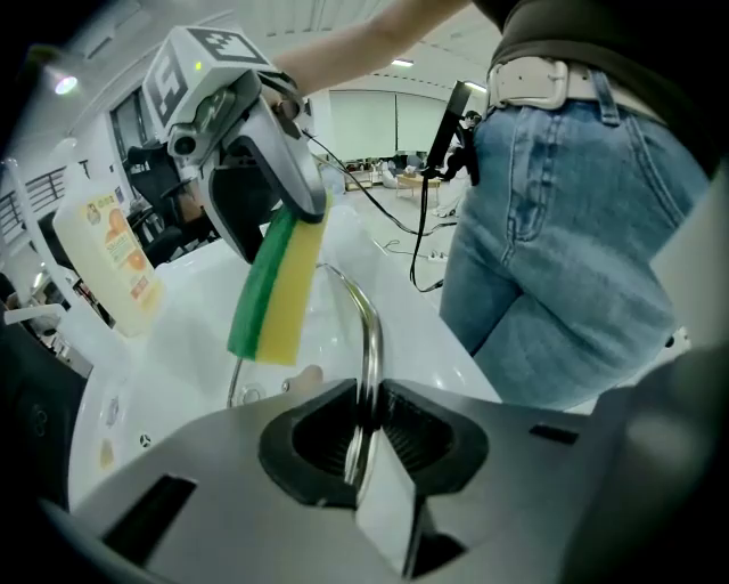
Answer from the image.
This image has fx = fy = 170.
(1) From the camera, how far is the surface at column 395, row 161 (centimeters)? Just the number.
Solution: 331.6
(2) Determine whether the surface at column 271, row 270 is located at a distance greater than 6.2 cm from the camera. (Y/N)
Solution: Y
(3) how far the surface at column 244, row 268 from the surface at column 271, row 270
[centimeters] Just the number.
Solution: 25.2
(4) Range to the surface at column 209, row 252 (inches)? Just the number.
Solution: 10.7
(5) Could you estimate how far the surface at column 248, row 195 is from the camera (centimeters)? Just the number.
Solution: 13.0
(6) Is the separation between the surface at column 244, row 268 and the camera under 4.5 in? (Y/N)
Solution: N
